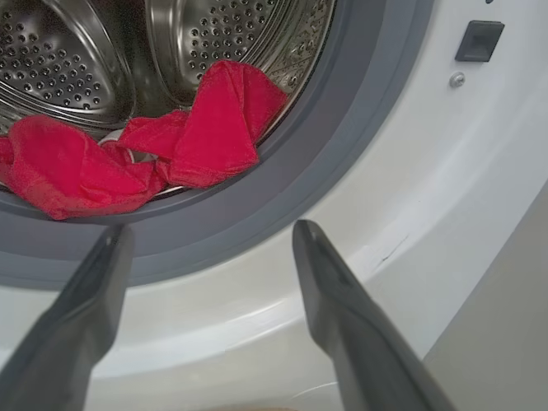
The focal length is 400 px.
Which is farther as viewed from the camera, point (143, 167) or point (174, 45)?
point (174, 45)

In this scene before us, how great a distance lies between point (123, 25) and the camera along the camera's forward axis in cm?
45.7

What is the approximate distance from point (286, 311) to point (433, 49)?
208 millimetres

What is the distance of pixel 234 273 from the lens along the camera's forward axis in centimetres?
29.2

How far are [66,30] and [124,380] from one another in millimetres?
403

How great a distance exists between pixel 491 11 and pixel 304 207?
0.491ft

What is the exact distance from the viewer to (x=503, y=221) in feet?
1.047

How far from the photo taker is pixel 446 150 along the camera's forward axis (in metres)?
0.271

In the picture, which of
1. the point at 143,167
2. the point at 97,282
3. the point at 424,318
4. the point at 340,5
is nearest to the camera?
the point at 97,282

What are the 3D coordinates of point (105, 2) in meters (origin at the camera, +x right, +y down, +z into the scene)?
(-0.197, -0.239, 0.441)

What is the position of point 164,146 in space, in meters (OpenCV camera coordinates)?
(-0.084, -0.045, 0.298)

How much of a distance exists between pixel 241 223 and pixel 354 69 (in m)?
0.115

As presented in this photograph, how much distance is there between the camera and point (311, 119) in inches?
10.13

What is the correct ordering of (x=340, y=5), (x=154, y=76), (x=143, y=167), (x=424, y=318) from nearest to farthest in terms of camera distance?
(x=340, y=5), (x=143, y=167), (x=424, y=318), (x=154, y=76)

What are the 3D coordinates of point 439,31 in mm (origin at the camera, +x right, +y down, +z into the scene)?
(87, -91, 217)

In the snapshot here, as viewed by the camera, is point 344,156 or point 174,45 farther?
point 174,45

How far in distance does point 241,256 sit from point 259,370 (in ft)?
0.434

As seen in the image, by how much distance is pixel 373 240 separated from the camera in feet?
0.991

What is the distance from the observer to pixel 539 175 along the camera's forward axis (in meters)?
0.295

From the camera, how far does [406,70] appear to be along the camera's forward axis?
224 millimetres

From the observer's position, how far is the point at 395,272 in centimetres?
31.8

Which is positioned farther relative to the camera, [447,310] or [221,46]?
[221,46]

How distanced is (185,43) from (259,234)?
321 mm
